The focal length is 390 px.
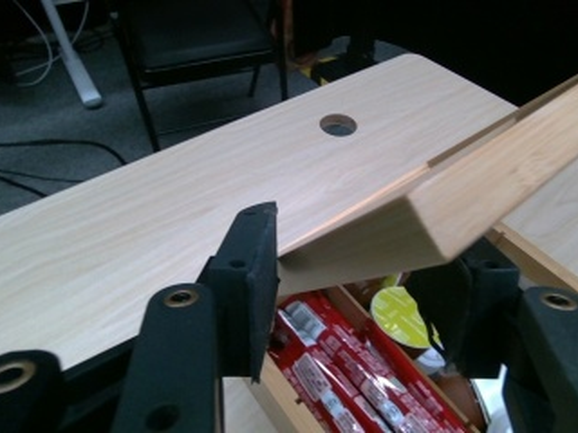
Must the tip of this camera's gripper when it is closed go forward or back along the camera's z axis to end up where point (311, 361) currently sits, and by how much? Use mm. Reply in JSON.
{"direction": "forward", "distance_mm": 121}

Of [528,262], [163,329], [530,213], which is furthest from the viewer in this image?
[530,213]

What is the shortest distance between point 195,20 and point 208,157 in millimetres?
881

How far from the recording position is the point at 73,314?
13.37 inches

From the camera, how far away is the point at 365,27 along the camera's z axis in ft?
4.979

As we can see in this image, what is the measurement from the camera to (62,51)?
1732 millimetres

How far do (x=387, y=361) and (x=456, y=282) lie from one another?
0.182 meters

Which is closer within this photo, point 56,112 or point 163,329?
point 163,329

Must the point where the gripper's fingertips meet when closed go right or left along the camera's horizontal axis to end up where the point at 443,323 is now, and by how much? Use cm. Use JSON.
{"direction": "right", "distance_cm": 1.7}

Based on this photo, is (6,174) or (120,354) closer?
(120,354)

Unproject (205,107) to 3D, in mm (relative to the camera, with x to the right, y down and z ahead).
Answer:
(-337, -444, 1614)

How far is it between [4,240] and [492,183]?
1.468 ft

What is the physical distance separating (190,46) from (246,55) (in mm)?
150

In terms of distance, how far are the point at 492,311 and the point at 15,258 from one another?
1.379 ft

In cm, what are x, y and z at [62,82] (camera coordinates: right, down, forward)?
(-94.7, -56.6, 170.0)

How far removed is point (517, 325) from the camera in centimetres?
6.9

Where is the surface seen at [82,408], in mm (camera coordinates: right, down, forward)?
(-31, 29, 61)

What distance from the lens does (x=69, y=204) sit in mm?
420

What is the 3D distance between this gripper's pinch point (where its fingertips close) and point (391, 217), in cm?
5.1

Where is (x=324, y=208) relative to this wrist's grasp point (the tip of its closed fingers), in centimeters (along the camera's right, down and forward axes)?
(2.2, -1.6, 30.8)

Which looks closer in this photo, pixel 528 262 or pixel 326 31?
pixel 528 262

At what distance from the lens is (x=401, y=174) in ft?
1.502

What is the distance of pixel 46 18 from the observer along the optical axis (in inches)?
68.96

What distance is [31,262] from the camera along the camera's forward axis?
14.69 inches

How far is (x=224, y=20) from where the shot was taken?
3.853 ft

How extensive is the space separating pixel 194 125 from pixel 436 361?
139.8 cm

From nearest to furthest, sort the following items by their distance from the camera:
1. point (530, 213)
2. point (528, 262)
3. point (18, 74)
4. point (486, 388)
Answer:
1. point (486, 388)
2. point (528, 262)
3. point (530, 213)
4. point (18, 74)
